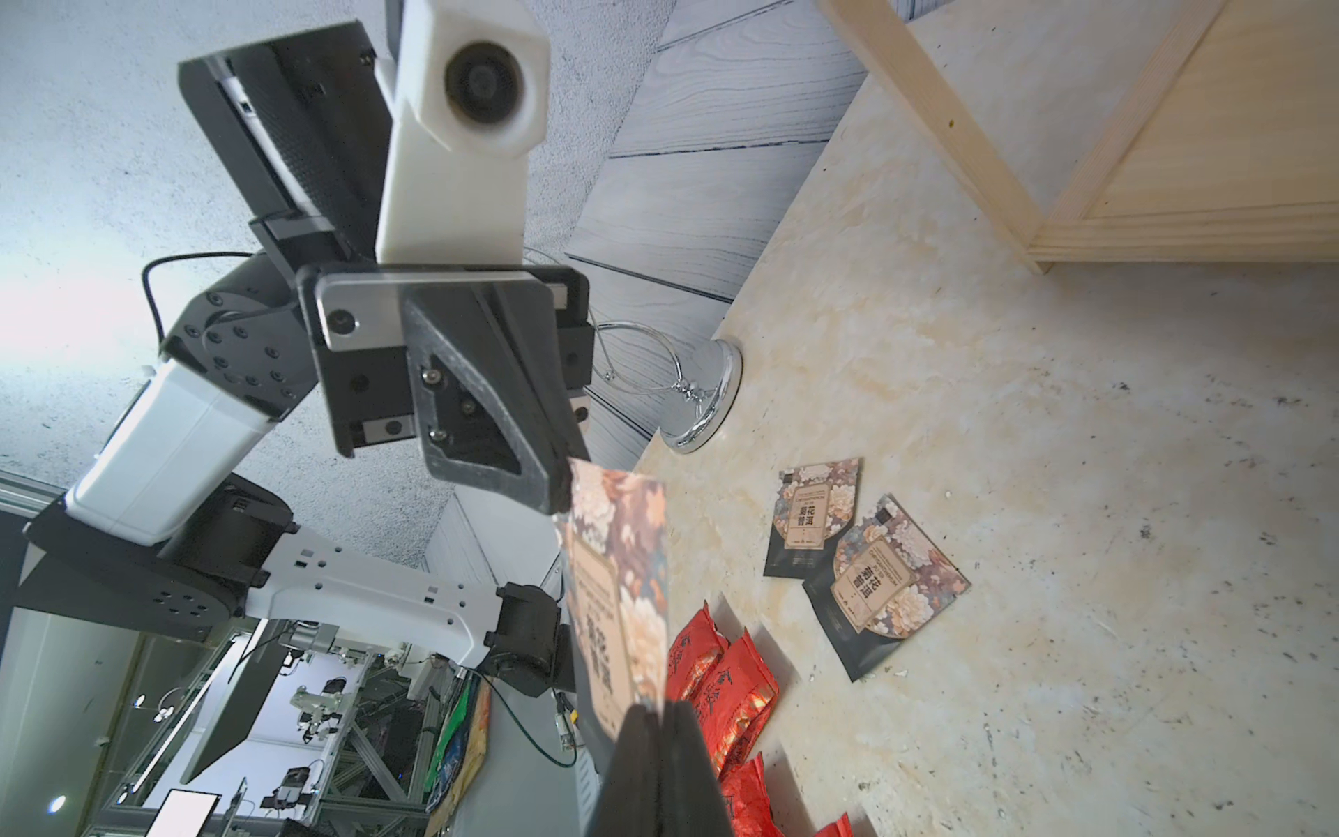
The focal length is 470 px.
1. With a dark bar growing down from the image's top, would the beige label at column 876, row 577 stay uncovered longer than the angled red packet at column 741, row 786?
no
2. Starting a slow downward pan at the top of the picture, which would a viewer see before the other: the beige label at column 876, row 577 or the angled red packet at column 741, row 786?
the beige label
